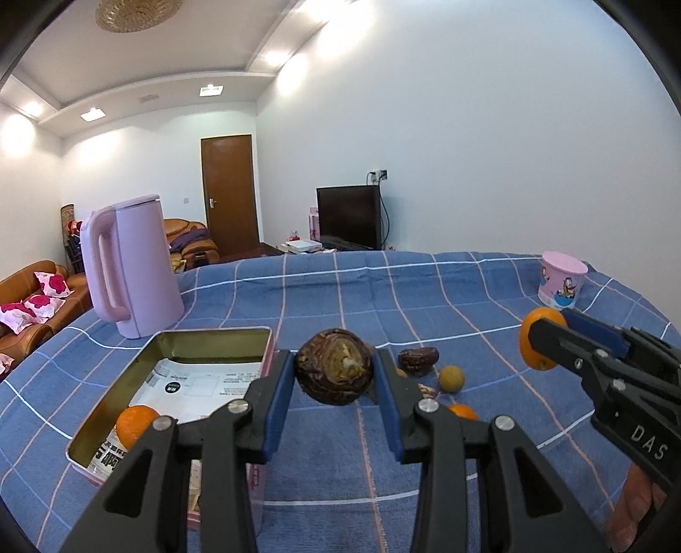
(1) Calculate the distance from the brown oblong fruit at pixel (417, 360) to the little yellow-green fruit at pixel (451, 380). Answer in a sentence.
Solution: In the real scene, the brown oblong fruit at pixel (417, 360) and the little yellow-green fruit at pixel (451, 380) are separated by 4.0 centimetres, point to point.
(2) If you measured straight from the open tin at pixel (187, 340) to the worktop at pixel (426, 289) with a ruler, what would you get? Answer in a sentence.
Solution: The 3D distance between the open tin at pixel (187, 340) and the worktop at pixel (426, 289) comes to 36.3 centimetres.
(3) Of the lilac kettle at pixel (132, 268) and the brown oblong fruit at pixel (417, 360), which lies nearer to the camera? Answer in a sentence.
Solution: Measured from the camera, the closer of the lilac kettle at pixel (132, 268) and the brown oblong fruit at pixel (417, 360) is the brown oblong fruit.
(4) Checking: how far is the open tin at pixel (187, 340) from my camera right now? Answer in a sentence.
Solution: The open tin at pixel (187, 340) appears at a camera distance of 26.3 centimetres.
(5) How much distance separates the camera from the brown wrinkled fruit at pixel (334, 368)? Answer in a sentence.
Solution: The brown wrinkled fruit at pixel (334, 368) is at a depth of 10.9 centimetres.
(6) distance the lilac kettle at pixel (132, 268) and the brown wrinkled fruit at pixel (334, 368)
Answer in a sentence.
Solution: The distance from the lilac kettle at pixel (132, 268) to the brown wrinkled fruit at pixel (334, 368) is 35.8 centimetres.
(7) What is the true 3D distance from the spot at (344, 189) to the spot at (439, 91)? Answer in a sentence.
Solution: The 3D distance between the spot at (344, 189) and the spot at (439, 91) comes to 97.7 centimetres.
